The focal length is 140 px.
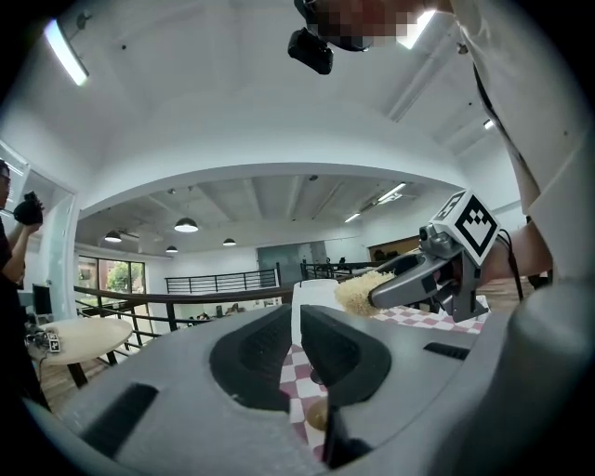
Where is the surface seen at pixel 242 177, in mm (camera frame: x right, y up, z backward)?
(-614, 649, -1425)

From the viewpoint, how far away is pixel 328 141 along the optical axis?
146.1 cm

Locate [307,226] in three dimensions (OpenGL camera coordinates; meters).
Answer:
(0.464, 0.473, -6.964)

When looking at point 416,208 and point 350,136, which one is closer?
point 350,136

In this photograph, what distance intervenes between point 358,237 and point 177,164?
783.2 centimetres

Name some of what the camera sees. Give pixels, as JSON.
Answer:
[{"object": "bowl", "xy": [317, 415]}]

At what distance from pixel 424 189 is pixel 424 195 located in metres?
0.255

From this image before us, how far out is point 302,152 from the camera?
4.509ft

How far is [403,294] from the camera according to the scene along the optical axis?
126mm

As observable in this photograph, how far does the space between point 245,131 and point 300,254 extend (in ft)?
19.743

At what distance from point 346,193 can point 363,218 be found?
294.0 cm

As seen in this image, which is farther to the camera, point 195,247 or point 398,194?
point 195,247

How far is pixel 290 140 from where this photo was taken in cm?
137.5

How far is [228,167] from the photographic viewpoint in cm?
124.7

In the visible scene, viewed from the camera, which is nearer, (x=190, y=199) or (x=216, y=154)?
(x=216, y=154)

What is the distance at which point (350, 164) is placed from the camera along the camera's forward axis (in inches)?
57.68

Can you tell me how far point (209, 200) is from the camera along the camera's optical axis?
169.81 inches

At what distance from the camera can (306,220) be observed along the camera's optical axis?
22.945 feet
